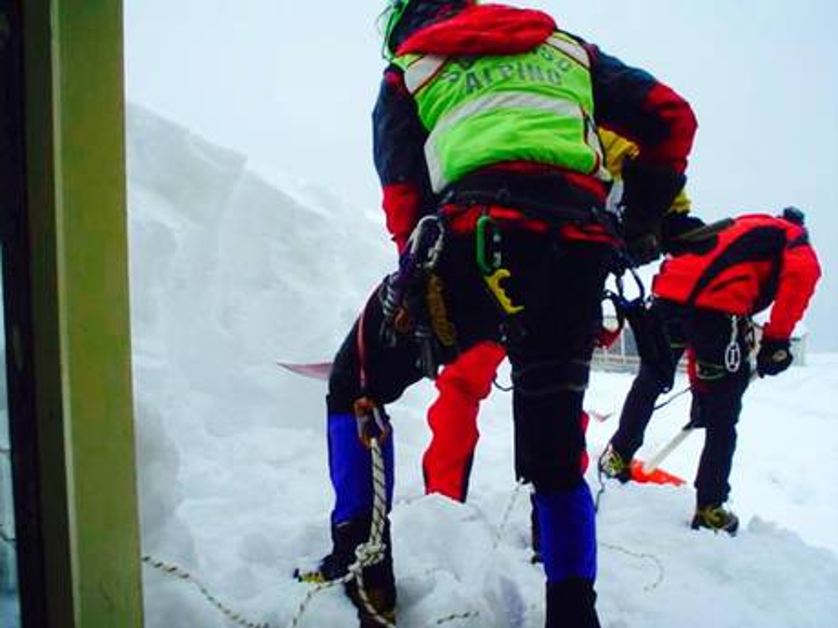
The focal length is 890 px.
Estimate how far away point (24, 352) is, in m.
1.097
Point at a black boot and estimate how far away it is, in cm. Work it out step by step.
Location: (368, 576)
Edge pixels: (345, 523), (383, 625)
Size in the image = √((383 − 345)² + (625 − 523)²) = 109 px
Real size ≈ 20.4 cm
Depth = focal length × real size / size in the image = 890 × 20.4 / 109 = 166.6 cm
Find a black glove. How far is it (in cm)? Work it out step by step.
Location: (647, 206)
Edge pixels: (638, 264), (653, 166)
Size in the image = √((653 − 638)² + (264 − 166)²) = 99 px
Real size ≈ 20.5 cm
Depth = focal length × real size / size in the image = 890 × 20.5 / 99 = 184.3 cm
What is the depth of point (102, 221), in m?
1.131
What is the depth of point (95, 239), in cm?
112.6
